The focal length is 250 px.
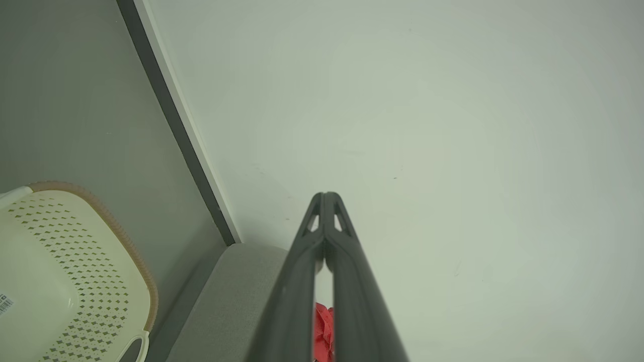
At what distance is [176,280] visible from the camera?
26.85 inches

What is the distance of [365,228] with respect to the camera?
0.786 m

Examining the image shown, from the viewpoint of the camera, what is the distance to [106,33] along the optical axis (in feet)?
1.616

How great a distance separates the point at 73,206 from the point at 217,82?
15.69 inches

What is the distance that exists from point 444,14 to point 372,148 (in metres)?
0.319

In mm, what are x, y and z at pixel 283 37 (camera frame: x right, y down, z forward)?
(-90, -337, 524)

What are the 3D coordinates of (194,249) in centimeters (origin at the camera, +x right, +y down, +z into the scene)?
(-41.0, 17.9, 76.4)

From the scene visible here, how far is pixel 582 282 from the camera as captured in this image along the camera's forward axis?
2.527 ft

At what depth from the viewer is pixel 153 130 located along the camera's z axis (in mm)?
625

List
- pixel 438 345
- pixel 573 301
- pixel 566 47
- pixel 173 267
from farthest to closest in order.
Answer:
pixel 438 345 → pixel 573 301 → pixel 173 267 → pixel 566 47

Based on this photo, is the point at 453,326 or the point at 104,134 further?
the point at 453,326

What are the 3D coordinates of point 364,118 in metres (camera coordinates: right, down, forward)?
(0.100, -0.184, 0.611)

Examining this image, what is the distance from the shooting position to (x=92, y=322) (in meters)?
0.409

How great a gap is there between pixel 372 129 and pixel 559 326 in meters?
1.026

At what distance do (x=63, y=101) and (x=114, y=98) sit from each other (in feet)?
0.369

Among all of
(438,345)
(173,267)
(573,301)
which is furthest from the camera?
(438,345)

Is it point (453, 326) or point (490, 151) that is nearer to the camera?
point (490, 151)

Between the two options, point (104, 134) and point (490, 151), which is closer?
point (104, 134)

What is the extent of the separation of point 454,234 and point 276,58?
2.209 feet

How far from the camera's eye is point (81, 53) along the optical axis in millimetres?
444

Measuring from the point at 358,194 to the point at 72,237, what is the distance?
2.049 ft

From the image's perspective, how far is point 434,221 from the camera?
72.5 centimetres

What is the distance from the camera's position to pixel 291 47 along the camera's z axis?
1.751ft
